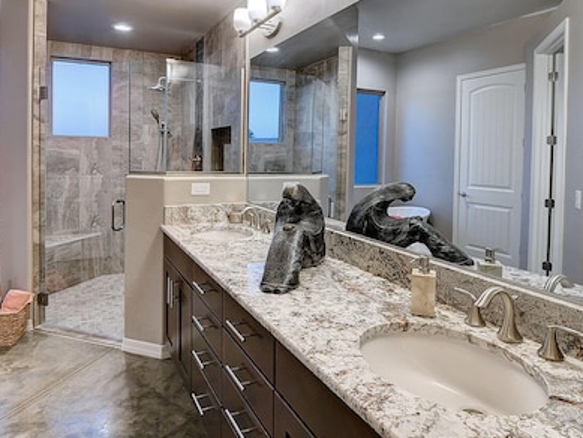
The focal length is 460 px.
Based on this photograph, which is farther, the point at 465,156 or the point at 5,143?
the point at 5,143

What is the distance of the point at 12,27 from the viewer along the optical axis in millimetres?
3063

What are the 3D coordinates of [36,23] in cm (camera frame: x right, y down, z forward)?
(-178, -137, 308)

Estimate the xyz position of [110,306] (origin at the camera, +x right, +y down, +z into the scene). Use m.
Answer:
(-1.54, 0.74, 3.79)

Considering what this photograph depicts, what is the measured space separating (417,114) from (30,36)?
2876 millimetres

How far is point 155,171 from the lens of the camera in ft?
9.77

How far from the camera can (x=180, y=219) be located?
2.85m

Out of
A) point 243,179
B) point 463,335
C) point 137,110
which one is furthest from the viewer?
point 137,110

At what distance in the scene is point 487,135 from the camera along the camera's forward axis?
4.19 ft

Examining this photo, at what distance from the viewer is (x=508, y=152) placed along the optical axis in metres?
1.23

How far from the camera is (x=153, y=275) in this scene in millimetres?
2859

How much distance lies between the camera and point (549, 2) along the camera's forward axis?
3.54 feet

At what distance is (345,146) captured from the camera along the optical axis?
1956mm

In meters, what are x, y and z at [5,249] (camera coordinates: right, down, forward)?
(-2.10, 0.22, 3.24)

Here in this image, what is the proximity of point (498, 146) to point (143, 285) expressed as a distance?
2.31m

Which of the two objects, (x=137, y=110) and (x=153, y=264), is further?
(x=137, y=110)

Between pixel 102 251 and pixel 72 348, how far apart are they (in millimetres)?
1775

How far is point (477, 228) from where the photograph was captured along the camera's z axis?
52.4 inches

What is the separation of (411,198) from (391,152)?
18 cm

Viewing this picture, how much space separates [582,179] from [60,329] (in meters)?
3.35

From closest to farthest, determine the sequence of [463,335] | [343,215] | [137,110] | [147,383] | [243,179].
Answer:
[463,335] < [343,215] < [147,383] < [243,179] < [137,110]

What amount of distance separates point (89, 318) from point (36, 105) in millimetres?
1639

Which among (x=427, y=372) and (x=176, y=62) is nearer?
(x=427, y=372)
